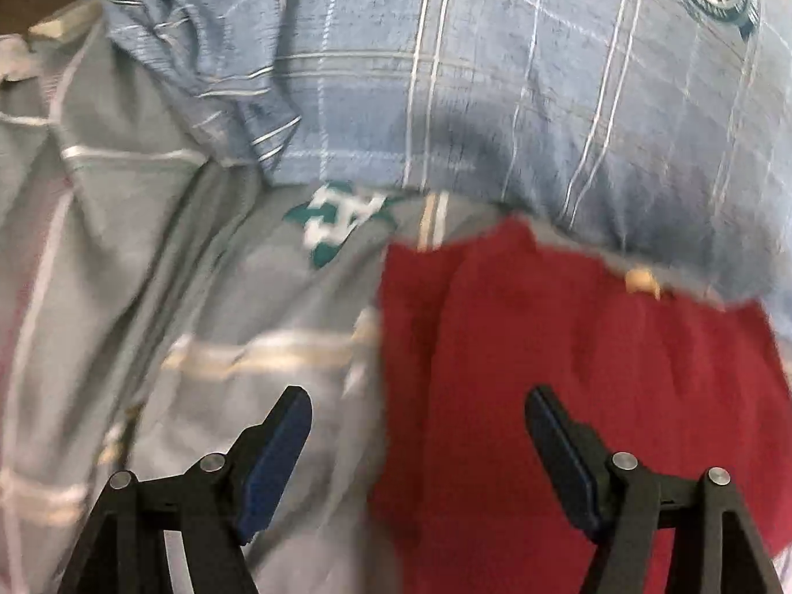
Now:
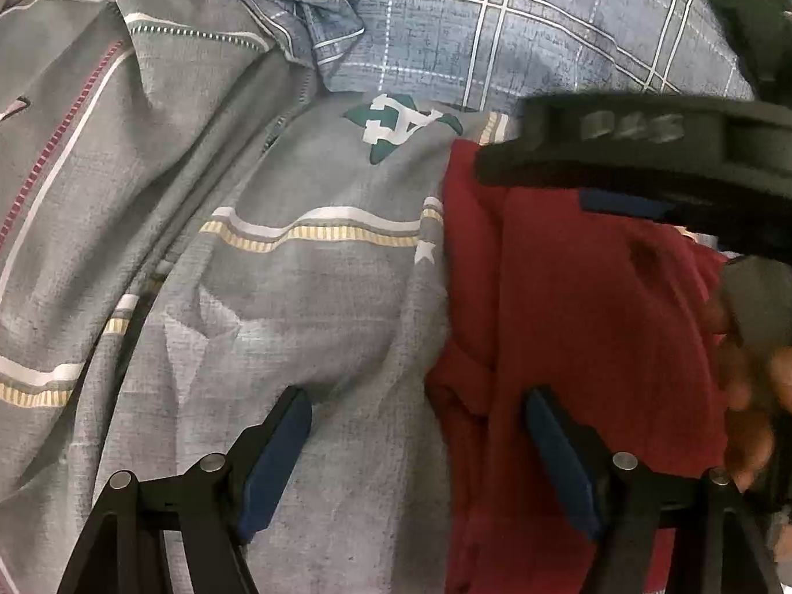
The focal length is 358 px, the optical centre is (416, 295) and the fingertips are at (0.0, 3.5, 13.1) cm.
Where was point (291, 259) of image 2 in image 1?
[245, 385]
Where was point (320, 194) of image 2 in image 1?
[267, 313]
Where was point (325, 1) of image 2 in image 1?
[254, 98]
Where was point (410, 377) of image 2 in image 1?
[354, 494]
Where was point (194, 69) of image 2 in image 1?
[135, 203]
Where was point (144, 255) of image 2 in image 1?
[119, 395]
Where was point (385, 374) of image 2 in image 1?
[332, 494]
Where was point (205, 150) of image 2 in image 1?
[157, 285]
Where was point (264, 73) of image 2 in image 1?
[203, 187]
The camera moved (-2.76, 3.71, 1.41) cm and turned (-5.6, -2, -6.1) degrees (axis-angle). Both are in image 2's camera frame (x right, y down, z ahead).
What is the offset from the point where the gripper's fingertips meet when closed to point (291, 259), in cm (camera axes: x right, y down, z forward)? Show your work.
Match in image 1: (245, 385)
Lens distortion: too large to triangulate
Depth by eye ≈ 15.6 cm
Right of the camera ≈ -5.7 cm
Down from the camera ≈ -1.6 cm
From the fingertips = (right, down, depth) - fingertips = (-5.7, -1.6, 15.6) - (0.0, 3.5, 13.1) = (-5.7, -5.1, 2.5) cm
Between the fingers? no
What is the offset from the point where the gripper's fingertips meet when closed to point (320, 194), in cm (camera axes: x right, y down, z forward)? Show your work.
Match in image 1: (267, 313)
Lens distortion: too large to triangulate
Depth by eye ≈ 18.4 cm
Right of the camera ≈ -5.3 cm
Down from the camera ≈ -5.5 cm
From the fingertips = (right, down, depth) - fingertips = (-5.3, -5.5, 18.4) - (0.0, 3.5, 13.1) = (-5.3, -9.0, 5.3) cm
Between the fingers? no
